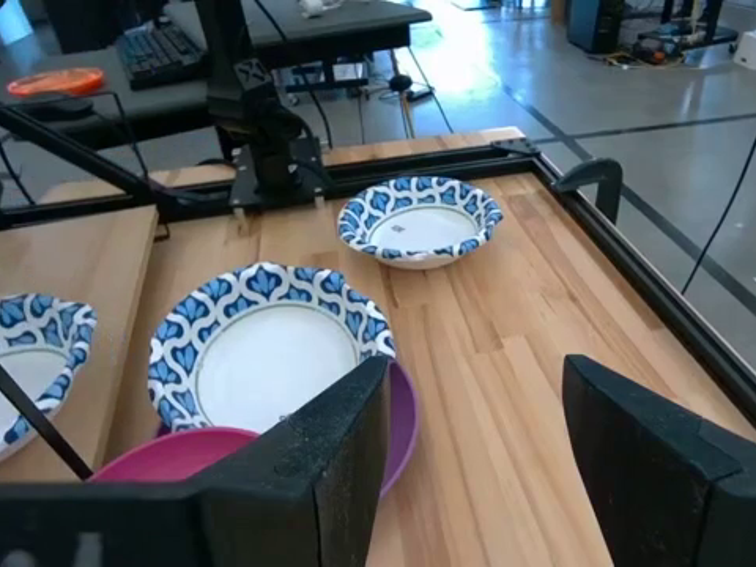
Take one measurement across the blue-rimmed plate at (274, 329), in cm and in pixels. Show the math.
Actual size ≈ 16.9 cm
Edge pixels: (154, 404), (351, 288)
Apparent size = √((351 − 154)² + (404 − 288)²) = 229 px
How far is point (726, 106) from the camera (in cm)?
319.6
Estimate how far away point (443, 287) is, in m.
0.542
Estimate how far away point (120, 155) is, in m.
0.897
